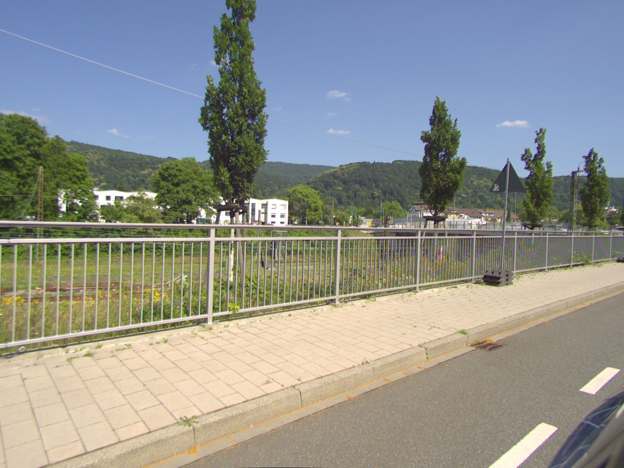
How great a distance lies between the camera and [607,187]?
20.7 meters

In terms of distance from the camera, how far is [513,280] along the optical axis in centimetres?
977

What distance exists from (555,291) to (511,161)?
10.2 feet

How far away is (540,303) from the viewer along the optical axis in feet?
24.9

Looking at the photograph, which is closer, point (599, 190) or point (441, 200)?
point (441, 200)

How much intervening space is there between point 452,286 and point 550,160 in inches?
430

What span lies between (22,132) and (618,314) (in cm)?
8626

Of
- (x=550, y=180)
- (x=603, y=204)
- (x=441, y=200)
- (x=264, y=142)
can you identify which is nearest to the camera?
(x=264, y=142)

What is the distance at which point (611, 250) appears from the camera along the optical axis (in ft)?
59.1

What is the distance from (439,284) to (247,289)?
4578mm

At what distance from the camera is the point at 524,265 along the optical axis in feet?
39.7

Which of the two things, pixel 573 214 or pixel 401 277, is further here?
pixel 573 214

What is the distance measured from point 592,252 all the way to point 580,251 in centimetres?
142

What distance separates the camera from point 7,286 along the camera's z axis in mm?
39127

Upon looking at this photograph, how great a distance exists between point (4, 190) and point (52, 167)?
30.6 ft

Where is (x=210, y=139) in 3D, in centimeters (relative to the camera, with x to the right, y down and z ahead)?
(-194, -171, 717)

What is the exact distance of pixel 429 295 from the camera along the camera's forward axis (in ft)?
25.8

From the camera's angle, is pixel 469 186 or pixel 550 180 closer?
pixel 469 186

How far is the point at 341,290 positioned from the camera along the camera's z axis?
7621 millimetres

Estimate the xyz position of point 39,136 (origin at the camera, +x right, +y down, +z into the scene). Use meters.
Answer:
(-51.30, -17.73, 69.09)

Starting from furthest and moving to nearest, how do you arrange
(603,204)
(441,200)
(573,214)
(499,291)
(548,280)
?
(573,214), (603,204), (441,200), (548,280), (499,291)

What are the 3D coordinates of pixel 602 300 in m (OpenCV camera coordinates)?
(6.24, 1.37, 8.87)

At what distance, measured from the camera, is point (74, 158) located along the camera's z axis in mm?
70998
